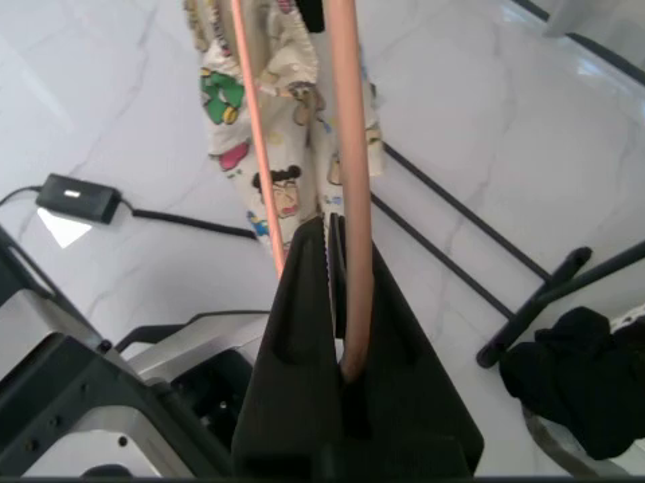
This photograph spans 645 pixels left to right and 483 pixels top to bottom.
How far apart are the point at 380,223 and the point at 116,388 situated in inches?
34.80

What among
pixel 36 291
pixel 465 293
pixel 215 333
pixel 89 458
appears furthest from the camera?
pixel 465 293

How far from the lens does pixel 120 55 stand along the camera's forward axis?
52.69 inches

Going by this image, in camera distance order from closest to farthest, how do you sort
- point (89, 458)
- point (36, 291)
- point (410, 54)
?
point (89, 458)
point (36, 291)
point (410, 54)

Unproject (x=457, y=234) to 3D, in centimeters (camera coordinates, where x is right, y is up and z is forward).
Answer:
(34.6, 1.9, 114.9)

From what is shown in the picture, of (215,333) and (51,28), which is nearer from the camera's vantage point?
(215,333)

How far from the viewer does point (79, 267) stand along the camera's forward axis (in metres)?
1.089

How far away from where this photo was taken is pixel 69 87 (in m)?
1.286

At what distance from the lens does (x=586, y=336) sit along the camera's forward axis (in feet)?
2.045

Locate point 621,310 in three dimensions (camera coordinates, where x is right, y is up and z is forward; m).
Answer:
(0.718, -0.167, 1.090)

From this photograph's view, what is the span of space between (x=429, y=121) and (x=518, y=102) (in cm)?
27.1

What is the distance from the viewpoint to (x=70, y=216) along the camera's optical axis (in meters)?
1.129

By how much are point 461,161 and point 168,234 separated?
82.2 centimetres

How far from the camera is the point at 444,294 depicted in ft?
3.584

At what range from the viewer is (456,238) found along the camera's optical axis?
1.146 meters

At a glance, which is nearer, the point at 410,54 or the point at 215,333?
the point at 215,333

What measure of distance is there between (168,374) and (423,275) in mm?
649

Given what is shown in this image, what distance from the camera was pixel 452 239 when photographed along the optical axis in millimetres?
1145

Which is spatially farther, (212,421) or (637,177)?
(637,177)

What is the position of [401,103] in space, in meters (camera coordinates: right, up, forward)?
(0.229, 0.406, 1.300)

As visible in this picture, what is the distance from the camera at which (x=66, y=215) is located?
113.2 cm

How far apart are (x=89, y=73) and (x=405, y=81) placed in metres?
0.982

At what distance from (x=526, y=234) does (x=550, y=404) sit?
25.23 inches
